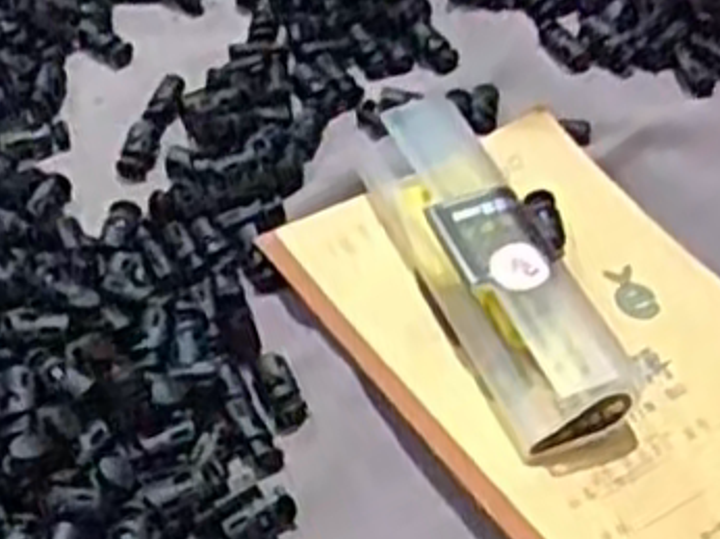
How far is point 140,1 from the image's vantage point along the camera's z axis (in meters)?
0.62

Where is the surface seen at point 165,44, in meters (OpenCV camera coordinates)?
(-0.090, -0.104, 0.599)

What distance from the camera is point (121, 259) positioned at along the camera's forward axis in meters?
0.49

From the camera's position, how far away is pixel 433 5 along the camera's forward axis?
1.994 feet

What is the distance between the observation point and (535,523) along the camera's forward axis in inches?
16.57

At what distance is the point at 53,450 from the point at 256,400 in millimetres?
77

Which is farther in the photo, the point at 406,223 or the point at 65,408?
the point at 406,223

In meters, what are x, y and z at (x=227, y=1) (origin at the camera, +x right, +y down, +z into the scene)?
(-0.063, -0.129, 0.622)

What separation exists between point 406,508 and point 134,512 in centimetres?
9.4

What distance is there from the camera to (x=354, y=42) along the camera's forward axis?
0.60 m

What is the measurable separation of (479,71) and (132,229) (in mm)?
180

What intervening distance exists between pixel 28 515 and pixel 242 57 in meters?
0.26

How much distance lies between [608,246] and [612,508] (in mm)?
123

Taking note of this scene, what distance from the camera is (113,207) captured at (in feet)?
1.71

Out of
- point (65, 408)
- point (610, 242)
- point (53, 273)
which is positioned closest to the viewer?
point (65, 408)

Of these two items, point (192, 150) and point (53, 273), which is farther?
point (192, 150)

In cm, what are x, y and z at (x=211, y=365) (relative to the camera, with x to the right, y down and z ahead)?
(-5.3, 3.4, 45.5)

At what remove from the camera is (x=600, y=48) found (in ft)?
1.91

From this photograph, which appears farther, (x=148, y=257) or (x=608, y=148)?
(x=608, y=148)

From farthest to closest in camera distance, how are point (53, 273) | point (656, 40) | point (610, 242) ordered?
point (656, 40) → point (610, 242) → point (53, 273)

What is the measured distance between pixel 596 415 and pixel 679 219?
120 millimetres

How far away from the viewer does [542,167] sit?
21.13 inches

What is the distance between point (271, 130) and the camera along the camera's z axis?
0.55 m
